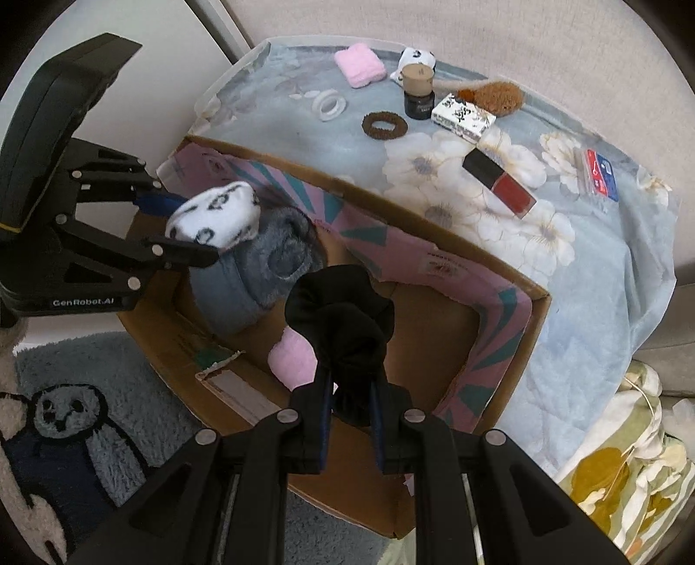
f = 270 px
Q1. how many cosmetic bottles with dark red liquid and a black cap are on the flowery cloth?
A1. just one

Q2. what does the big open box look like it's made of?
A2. it looks like it's made of brown cardboard.

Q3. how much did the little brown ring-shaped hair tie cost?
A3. there's no way to tell its price from the photo.

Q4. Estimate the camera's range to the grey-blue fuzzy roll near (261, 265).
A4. 208 millimeters

